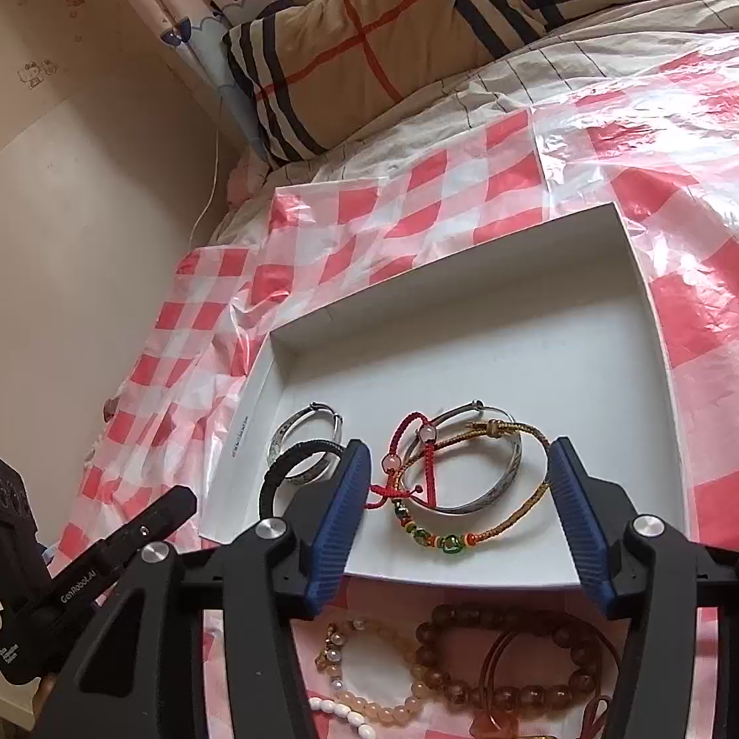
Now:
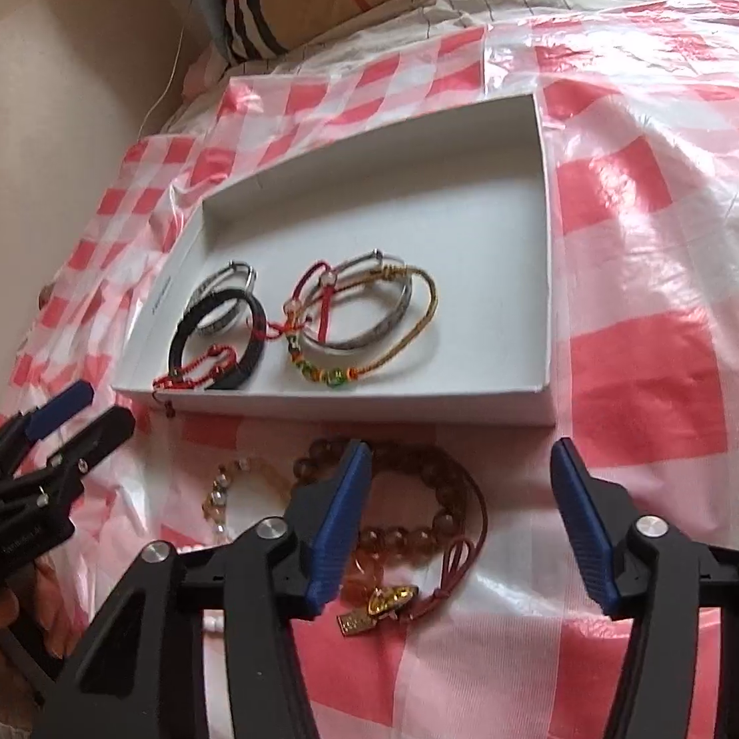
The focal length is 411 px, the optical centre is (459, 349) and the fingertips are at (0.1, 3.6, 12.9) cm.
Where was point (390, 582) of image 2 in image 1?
[526, 732]
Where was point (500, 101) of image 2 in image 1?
[581, 214]
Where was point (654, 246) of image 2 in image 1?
out of view
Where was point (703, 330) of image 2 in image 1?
out of view
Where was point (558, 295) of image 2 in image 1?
[681, 443]
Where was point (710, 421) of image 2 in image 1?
out of view
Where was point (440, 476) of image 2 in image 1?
[574, 639]
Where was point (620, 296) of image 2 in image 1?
out of view
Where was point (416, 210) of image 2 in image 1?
[509, 345]
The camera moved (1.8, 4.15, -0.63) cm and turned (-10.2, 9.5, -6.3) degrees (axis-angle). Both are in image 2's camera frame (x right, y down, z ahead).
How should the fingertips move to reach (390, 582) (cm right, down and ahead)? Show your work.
Match in image 1: (526, 732)
Lens distortion: too large to triangulate
Depth ≈ 13.7 cm
Right of the camera ≈ -2.6 cm
Down from the camera ≈ 8.9 cm
Offset = (right, down, depth) − fingertips = (-2.6, 8.9, 13.7) − (0.1, 3.6, 12.9) = (-2.7, 5.3, 0.8) cm
Between the fingers? no
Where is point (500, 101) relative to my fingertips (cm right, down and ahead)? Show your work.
Match in image 1: (581, 214)
Lens distortion: too large to triangulate
Depth ≈ 21.0 cm
Right of the camera ≈ 2.4 cm
Down from the camera ≈ -14.6 cm
Offset = (right, down, depth) − fingertips = (2.4, -14.6, 21.0) − (0.1, 3.6, 12.9) = (2.3, -18.2, 8.1) cm
Between the fingers? no
